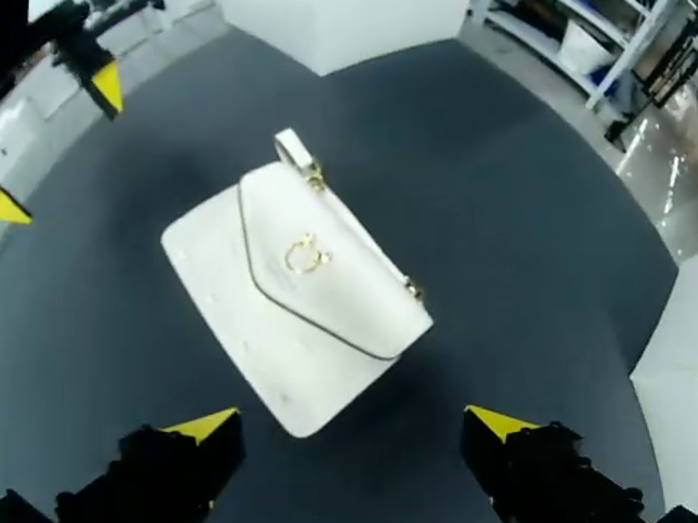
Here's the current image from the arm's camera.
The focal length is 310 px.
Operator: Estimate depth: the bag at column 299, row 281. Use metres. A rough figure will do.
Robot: Somewhere near 0.22 metres.
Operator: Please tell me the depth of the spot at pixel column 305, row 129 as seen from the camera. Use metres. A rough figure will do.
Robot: It's about 0.34 metres away.
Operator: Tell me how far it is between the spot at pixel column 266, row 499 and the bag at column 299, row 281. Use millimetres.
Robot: Looks like 198 millimetres.
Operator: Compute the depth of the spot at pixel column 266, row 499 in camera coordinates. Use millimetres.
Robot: The camera is 203 millimetres from the spot at pixel column 266, row 499.
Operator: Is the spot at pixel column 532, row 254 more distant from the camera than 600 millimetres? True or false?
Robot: False.
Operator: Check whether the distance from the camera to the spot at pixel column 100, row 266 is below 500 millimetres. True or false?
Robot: True.
